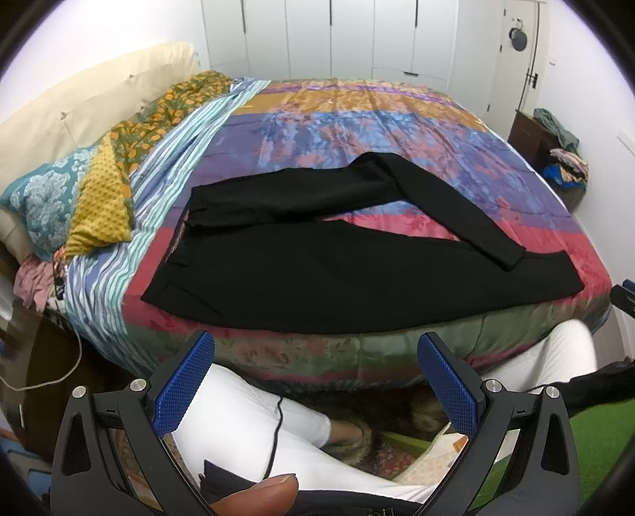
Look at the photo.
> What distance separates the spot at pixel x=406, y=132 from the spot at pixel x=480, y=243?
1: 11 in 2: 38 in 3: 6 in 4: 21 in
4: 21 in
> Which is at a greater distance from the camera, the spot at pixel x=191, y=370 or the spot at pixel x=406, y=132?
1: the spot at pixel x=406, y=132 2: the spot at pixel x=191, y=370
1: the spot at pixel x=406, y=132
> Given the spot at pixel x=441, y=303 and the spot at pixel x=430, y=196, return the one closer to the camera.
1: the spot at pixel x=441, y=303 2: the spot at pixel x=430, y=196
1: the spot at pixel x=441, y=303
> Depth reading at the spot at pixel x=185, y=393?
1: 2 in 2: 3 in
2: 3 in
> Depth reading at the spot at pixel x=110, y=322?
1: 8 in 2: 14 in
2: 14 in
